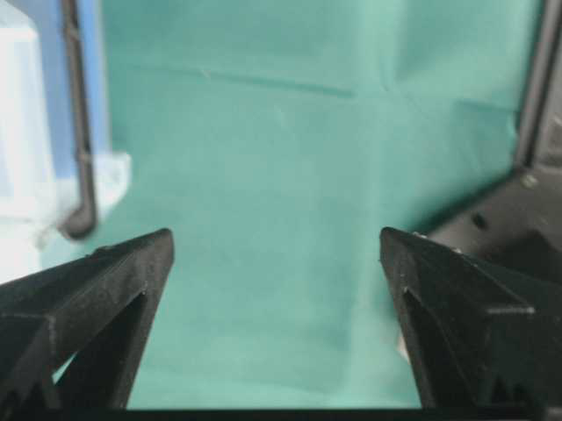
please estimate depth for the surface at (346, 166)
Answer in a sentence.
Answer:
Seen from the camera, the surface at (346, 166) lies at a depth of 0.386 metres.
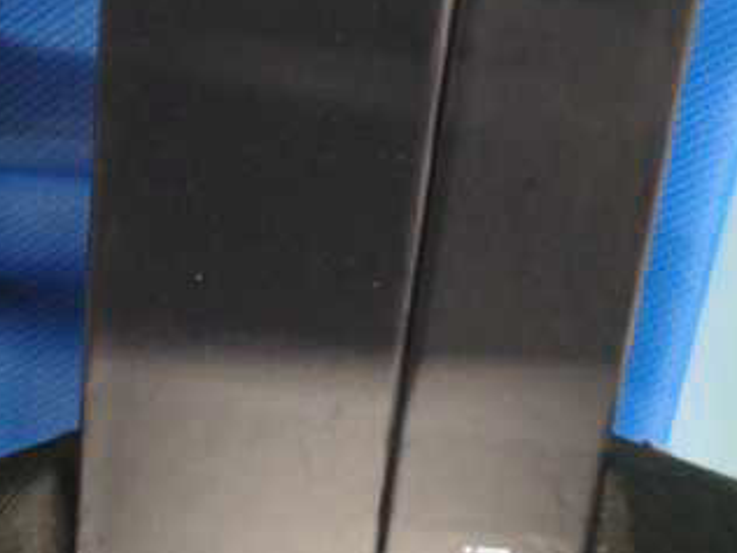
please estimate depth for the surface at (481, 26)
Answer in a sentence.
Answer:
Seen from the camera, the surface at (481, 26) lies at a depth of 0.123 metres.
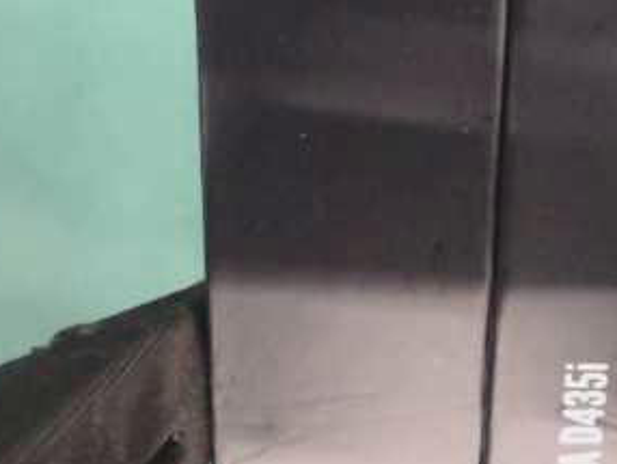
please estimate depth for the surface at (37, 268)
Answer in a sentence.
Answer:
Seen from the camera, the surface at (37, 268) lies at a depth of 0.523 metres.
